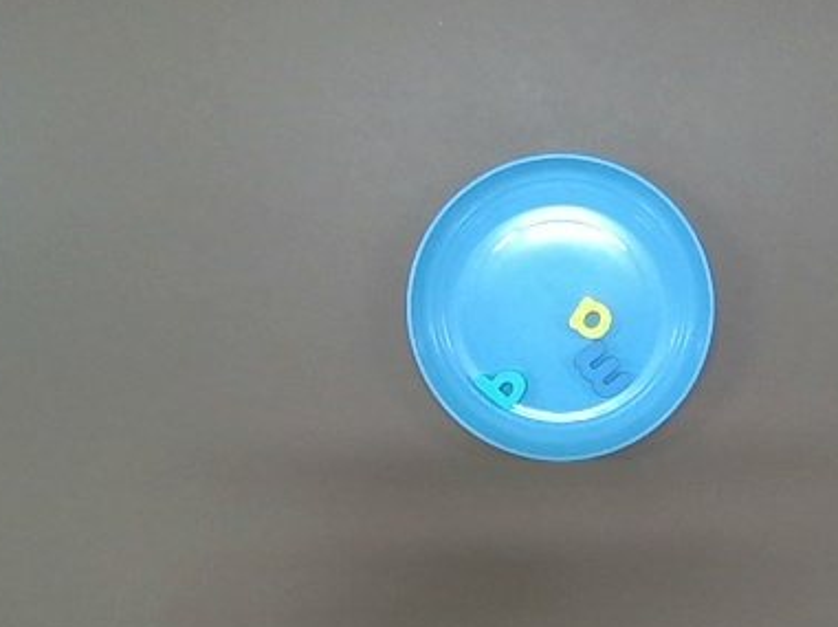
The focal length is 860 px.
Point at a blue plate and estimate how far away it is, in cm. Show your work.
Position in the image: (531, 245)
Edges: (405, 308), (715, 308)
Size in the image = 715 - 405 = 310 px
Real size: about 20.0 cm
Distance from the camera = focal length * real size / size in the image = 860 * 20.0 / 310 = 55.5 cm
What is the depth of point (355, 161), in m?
0.56
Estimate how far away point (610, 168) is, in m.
0.54
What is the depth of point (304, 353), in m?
0.58
